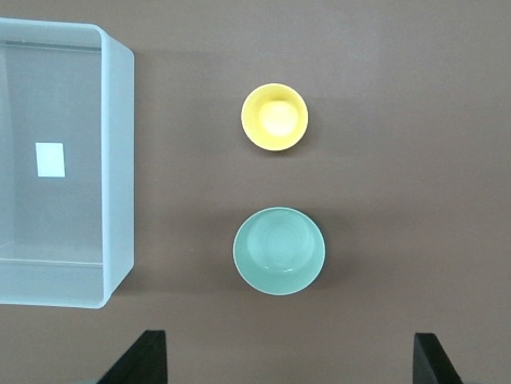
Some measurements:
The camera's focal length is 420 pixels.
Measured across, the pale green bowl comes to 12 centimeters.
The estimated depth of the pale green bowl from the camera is 59 centimeters.
